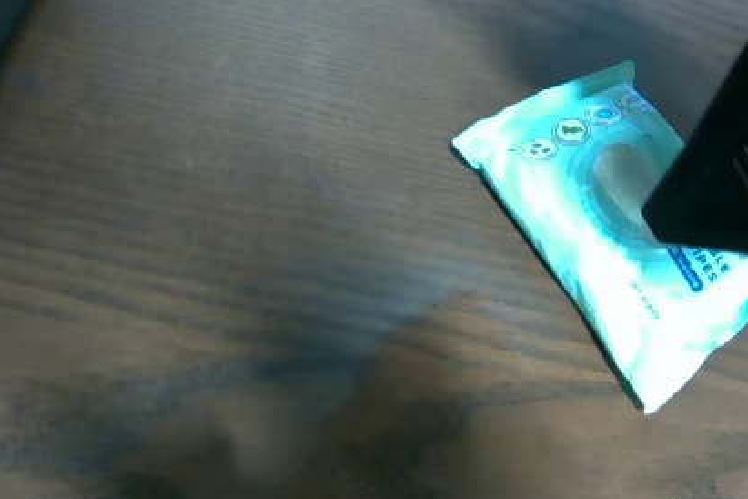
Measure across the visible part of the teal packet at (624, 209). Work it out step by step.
Physical span ≈ 12.1 cm
Edges: (540, 92), (722, 345)
Span in the image = sqrt((722 - 540)^2 + (345 - 92)^2) = 312 px
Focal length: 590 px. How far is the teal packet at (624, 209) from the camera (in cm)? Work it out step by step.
Depth = focal length * physical span / span in the image = 590 * 12.1 / 312 = 22.9 cm
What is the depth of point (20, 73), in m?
0.212
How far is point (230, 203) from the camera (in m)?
0.211
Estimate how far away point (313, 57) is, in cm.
24.6
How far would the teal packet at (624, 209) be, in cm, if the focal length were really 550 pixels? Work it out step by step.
Depth = focal length * physical span / span in the image = 550 * 12.1 / 312 = 21.3 cm
